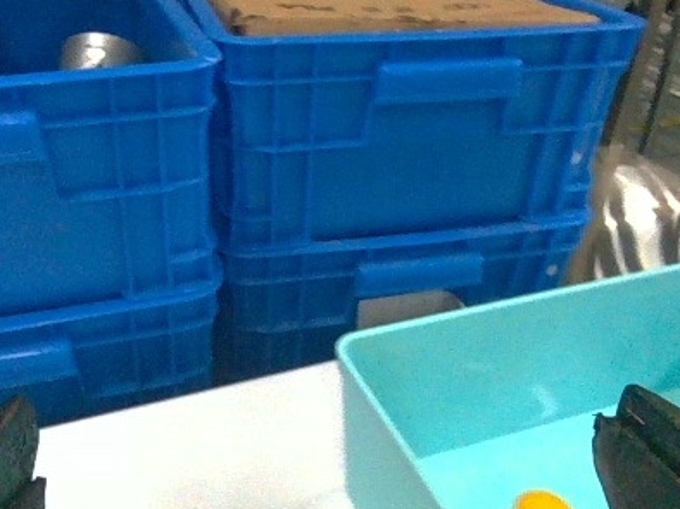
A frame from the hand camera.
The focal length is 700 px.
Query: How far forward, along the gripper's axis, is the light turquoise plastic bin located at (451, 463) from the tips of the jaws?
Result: 0.212 meters
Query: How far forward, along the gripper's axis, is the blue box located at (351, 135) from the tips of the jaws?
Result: 0.387 meters
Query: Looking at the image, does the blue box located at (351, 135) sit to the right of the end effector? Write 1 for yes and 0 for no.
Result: 1
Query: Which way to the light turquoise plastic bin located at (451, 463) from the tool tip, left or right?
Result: Right
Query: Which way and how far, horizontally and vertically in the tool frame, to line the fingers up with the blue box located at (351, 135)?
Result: 0.054 meters to the right, 0.113 meters down
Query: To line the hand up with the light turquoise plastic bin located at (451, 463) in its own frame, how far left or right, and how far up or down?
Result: 0.102 meters to the right, 0.249 meters down
